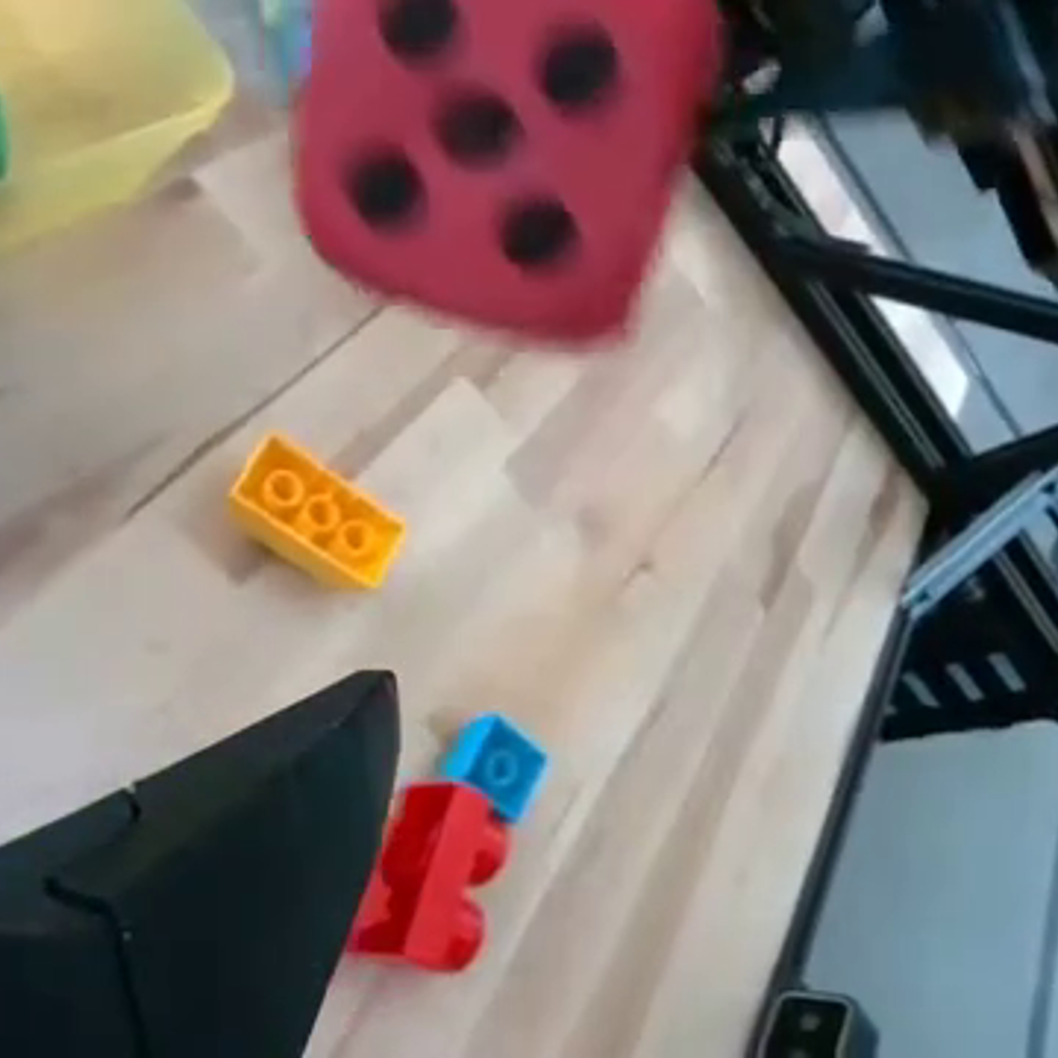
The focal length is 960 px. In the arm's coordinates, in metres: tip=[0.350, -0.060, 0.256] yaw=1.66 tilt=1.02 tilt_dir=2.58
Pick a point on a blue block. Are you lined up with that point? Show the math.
Blue block: at (501, 762)
Spot straight below the gripper: (71, 847)
Gap right in the picture ≈ 0.143 m
Gap up in the picture ≈ 0.039 m
Picture right, in the arm's axes = (cos(yaw), sin(yaw)) = (cos(1.66), sin(1.66)) = (-0.089, 0.996)
Picture up, in the arm's axes = (-sin(yaw), cos(yaw)) = (-0.996, -0.089)
Move = gap right × picture right + gap up × picture up = 0.143 × (-0.089, 0.996) + 0.039 × (-0.996, -0.089) = (-0.052, 0.139) m
Target = tip + move = (0.350, -0.060) + (-0.052, 0.139) = (0.298, 0.079) m
Length of the move = √((-0.052)² + 0.139²) = 0.148 m
Lined up (within 0.02 m)? 0.148 ≥ 0.02, so no
